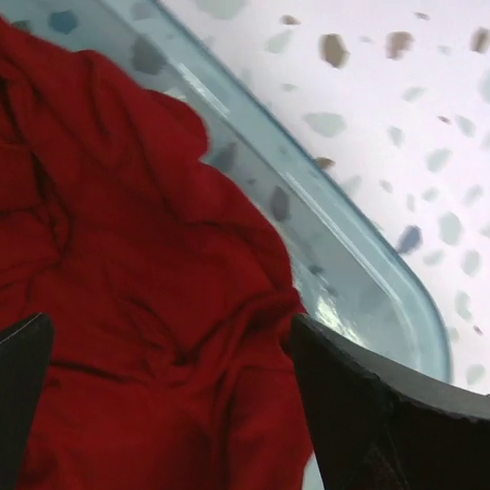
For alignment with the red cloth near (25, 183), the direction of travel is left.
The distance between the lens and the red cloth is 19.5 cm.
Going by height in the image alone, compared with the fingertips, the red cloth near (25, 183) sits higher.
